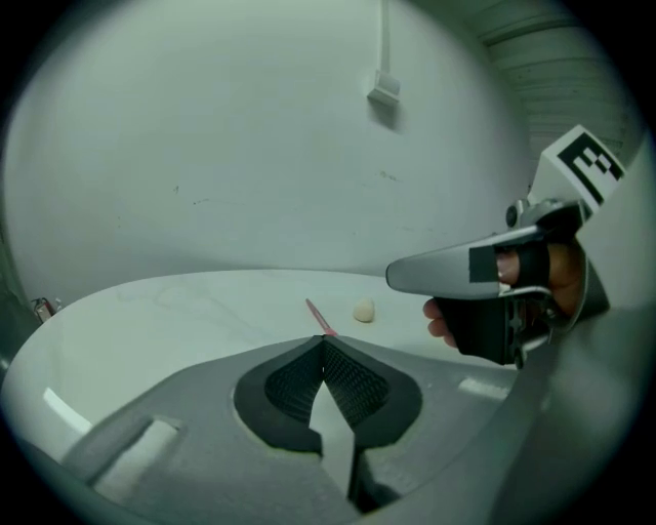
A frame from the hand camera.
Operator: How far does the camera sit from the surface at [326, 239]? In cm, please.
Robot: 44.8 cm.
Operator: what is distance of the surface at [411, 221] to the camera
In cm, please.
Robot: 50.5 cm.
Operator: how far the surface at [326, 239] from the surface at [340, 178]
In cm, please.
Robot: 17.6 cm.
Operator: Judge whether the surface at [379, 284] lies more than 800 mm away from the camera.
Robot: No.
